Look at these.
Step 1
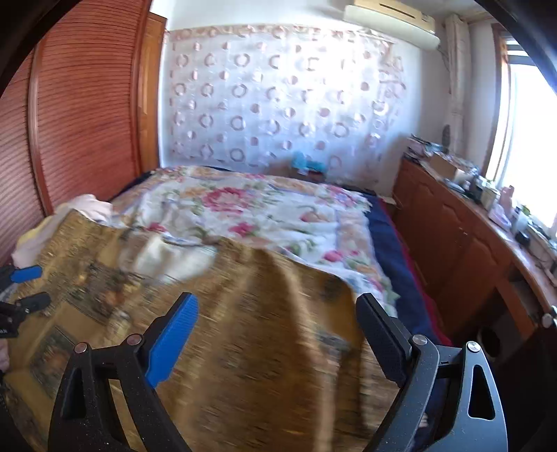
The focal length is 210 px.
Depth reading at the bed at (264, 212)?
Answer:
Approx. 0.92 m
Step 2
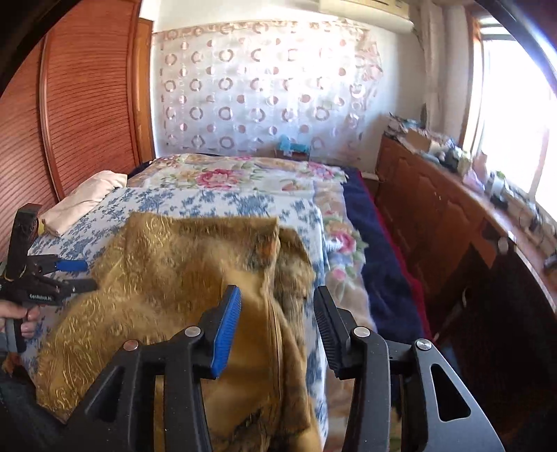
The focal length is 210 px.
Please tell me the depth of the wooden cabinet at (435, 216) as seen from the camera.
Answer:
Approx. 1.07 m
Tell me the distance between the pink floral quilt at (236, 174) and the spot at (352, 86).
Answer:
Approx. 1.37 m
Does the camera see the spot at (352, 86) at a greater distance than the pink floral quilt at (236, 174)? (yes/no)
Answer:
Yes
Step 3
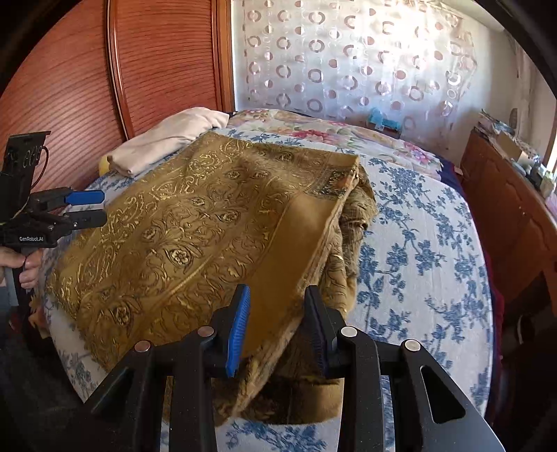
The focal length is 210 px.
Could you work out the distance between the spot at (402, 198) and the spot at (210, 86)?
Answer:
Approx. 1.30 m
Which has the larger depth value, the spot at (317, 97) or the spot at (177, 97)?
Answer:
The spot at (317, 97)
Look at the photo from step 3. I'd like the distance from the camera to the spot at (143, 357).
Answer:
Approx. 0.06 m
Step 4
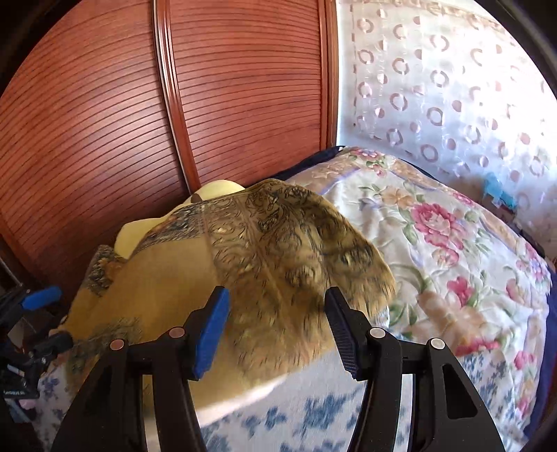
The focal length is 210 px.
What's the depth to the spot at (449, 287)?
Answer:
Approx. 0.42 m
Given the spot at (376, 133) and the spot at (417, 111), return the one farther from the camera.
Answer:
The spot at (376, 133)
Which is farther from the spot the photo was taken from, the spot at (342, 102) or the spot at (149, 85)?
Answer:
The spot at (342, 102)
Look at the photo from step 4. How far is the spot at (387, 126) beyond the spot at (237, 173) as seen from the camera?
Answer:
Approx. 0.59 m
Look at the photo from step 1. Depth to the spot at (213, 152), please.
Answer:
Approx. 1.89 m
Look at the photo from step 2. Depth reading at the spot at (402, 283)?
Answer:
Approx. 0.61 m
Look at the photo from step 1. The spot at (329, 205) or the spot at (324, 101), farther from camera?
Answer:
The spot at (324, 101)
